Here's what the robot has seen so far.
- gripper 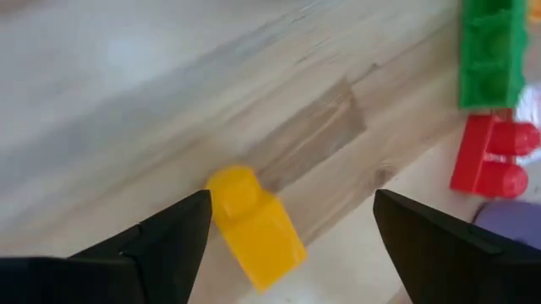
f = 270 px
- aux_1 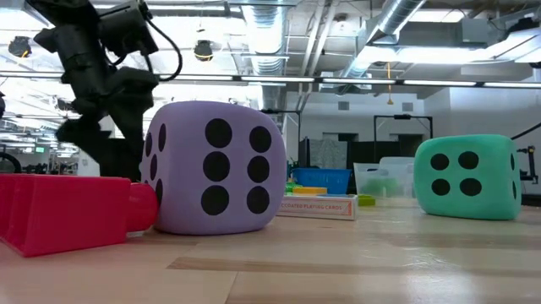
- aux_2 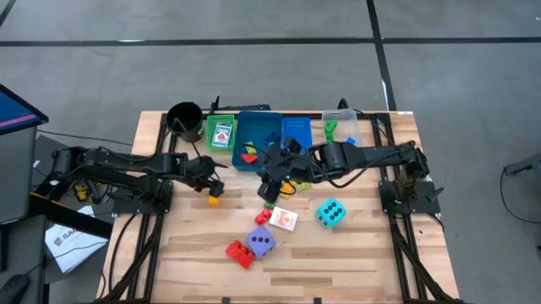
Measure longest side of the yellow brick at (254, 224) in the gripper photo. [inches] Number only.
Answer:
2.4
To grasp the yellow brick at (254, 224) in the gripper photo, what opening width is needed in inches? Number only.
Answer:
1.3
